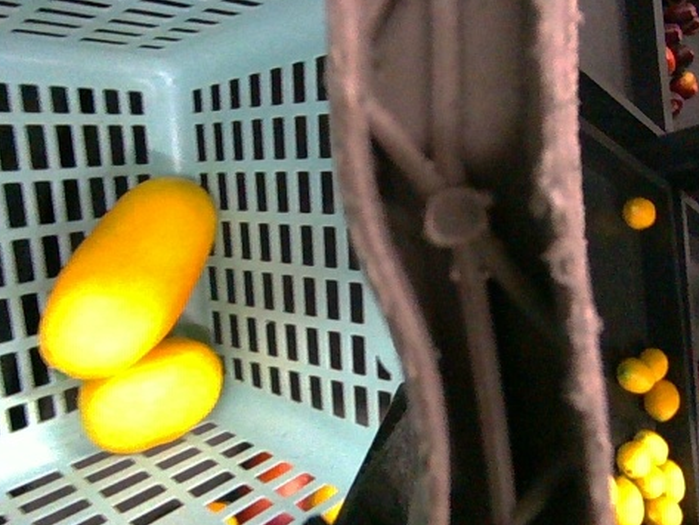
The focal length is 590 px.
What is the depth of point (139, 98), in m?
0.312
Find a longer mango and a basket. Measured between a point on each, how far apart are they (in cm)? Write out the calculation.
Longer mango: pixel (120, 295), depth ≈ 25.8 cm
Basket: pixel (93, 52), depth ≈ 29.0 cm
Difference in the image plane ≈ 12.2 cm
Depth difference = 29.0 - 25.8 = 3.2 cm
Distance = sqrt(difference in the image plane^2 + depth difference^2) = sqrt(12.2^2 + 3.2^2) = 12.6 cm
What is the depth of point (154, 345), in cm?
28.1
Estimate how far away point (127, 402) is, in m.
0.282
